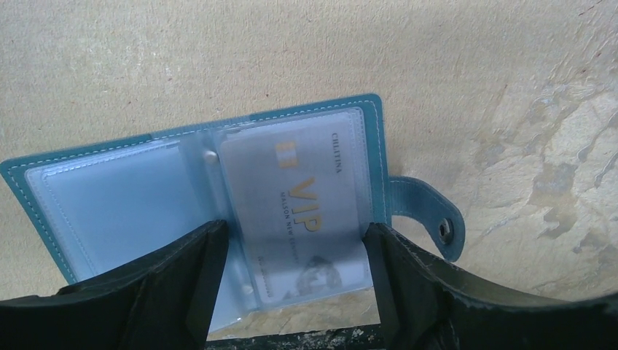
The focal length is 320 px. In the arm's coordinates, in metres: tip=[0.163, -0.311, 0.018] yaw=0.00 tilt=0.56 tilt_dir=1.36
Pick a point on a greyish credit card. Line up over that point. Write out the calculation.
Greyish credit card: pixel (286, 158)
Going straight down, the gripper lands at: (297, 228)
Error right in the picture ≈ -0.005 m
Error up in the picture ≈ 0.035 m
Picture right, in the arm's axes = (cos(yaw), sin(yaw)) = (cos(0.00), sin(0.00)) = (1.000, 0.000)
Picture up, in the arm's axes = (-sin(yaw), cos(yaw)) = (0.000, 1.000)
Move = error right · picture right + error up · picture up = -0.005 · (1.000, 0.000) + 0.035 · (0.000, 1.000) = (-0.005, 0.035) m
Target = tip + move = (0.163, -0.311) + (-0.005, 0.035) = (0.158, -0.276) m
Length of the move = √((-0.005)² + 0.035²) = 0.035 m
Lined up to begin with (within 0.02 m)? 0.035 ≥ 0.02, so no
